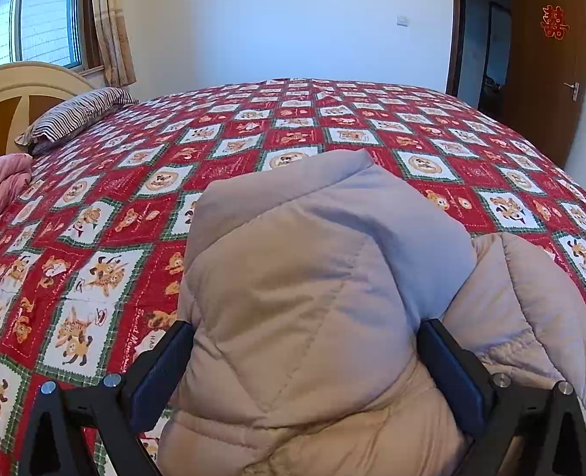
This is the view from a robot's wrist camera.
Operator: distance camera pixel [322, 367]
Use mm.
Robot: 75 millimeters.
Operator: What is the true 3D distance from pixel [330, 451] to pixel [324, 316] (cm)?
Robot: 4.3 centimeters.
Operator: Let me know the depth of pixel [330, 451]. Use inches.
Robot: 2.3 inches.
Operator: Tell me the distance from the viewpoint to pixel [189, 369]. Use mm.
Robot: 83 millimeters.
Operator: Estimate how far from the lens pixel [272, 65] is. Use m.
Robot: 1.680 meters.
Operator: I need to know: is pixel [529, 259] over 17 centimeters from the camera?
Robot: No.
